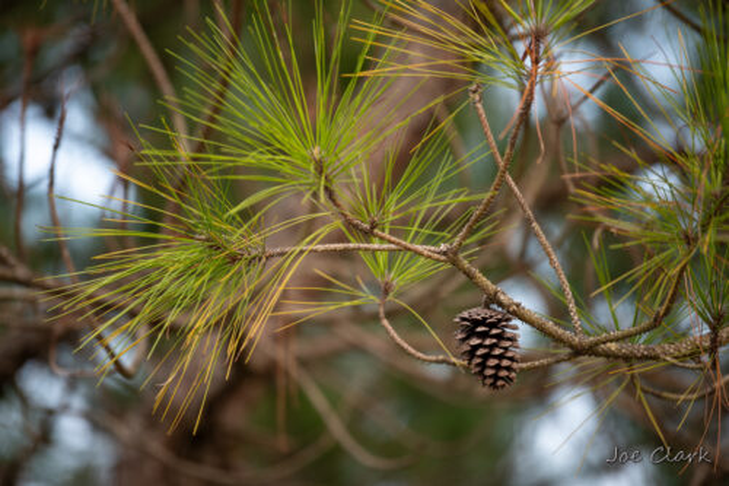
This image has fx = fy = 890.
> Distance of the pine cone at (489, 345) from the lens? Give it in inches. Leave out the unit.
23
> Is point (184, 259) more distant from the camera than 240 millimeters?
Yes
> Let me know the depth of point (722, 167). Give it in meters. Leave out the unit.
0.55
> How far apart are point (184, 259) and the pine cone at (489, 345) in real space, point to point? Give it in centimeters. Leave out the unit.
21
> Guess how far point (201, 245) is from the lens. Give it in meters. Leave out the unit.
0.60
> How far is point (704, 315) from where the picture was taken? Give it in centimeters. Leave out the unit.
60
